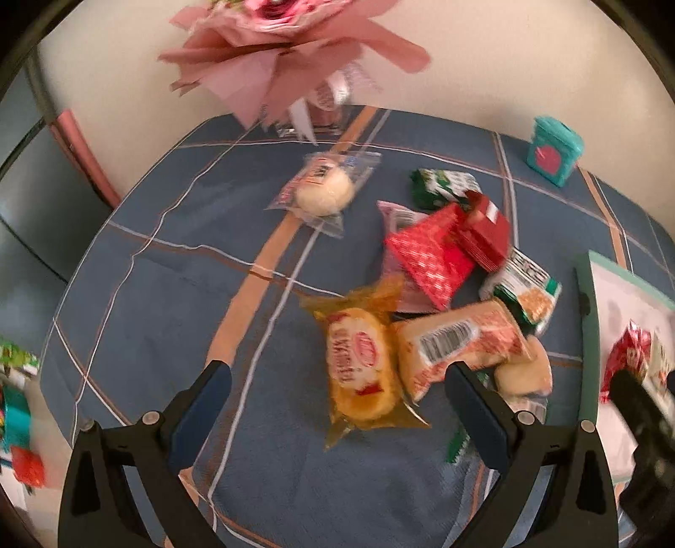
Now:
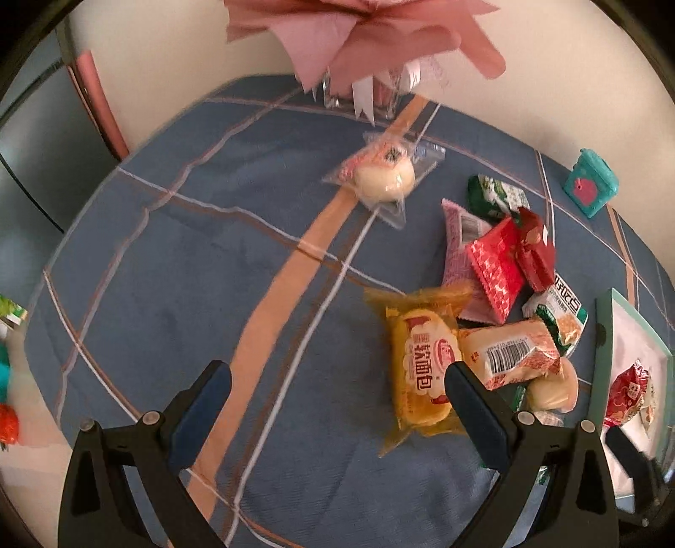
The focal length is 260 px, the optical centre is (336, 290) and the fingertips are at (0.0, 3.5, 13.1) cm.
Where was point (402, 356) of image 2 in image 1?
[328, 353]
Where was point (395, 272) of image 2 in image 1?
[337, 279]
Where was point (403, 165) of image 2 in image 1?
[335, 178]
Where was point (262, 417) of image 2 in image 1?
[228, 421]
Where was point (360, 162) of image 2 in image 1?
[298, 184]
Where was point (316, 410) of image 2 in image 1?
[271, 412]
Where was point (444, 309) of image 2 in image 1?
[367, 304]
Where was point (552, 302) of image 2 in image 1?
[510, 280]
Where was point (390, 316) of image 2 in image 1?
[319, 318]
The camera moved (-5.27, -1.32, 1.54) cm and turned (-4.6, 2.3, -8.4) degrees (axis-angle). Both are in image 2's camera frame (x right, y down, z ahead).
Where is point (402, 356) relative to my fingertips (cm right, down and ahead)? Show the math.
Match in image 1: (328, 353)
Lens distortion: small
Without the rotation = (328, 353) rotated by (4.6, -2.3, 8.4) degrees = (310, 329)
Parallax in x = 310 - 402 = -92 px
Pixels from centre = 310 - 336 = -26 px
Depth = (focal length × move right - pixels from centre × move ahead) / parallax = (260 × (-5.27) - (-26) × 1.54) / (-92) = (-1370.2 - (-40.04)) / (-92) = -1330.16 / (-92) = 14.5 cm
Right of the camera ≈ 3.9 cm
Down from the camera ≈ 3.9 cm
Offset = (right, down, depth) - fingertips = (3.9, 3.9, 14.5) - (0.0, 3.5, 13.1) = (3.9, 0.4, 1.4) cm
Is that point where the fingertips would close? maybe
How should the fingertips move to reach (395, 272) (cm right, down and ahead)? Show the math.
Match in image 1: (337, 279)
Lens distortion: small
Without the rotation = (337, 279) rotated by (4.6, -2.3, 8.4) degrees = (330, 258)
Parallax in x = 330 - 395 = -65 px
Pixels from centre = 330 - 336 = -6 px
Depth = (focal length × move right - pixels from centre × move ahead) / parallax = (260 × (-5.27) - (-6) × 1.54) / (-65) = (-1370.2 - (-9.24)) / (-65) = -1360.96 / (-65) = 20.9 cm
Right of the camera = (x - centre x) × depth / focal length = (395 - 336) × 20.9 / 260 = 4.7 cm
Down from the camera = (y - centre y) × depth / focal length = (272 - 290) × 20.9 / 260 = -1.4 cm
Offset = (right, down, depth) - fingertips = (4.7, -1.4, 20.9) - (0.0, 3.5, 13.1) = (4.7, -4.9, 7.8) cm
Is that point where the fingertips would close? no
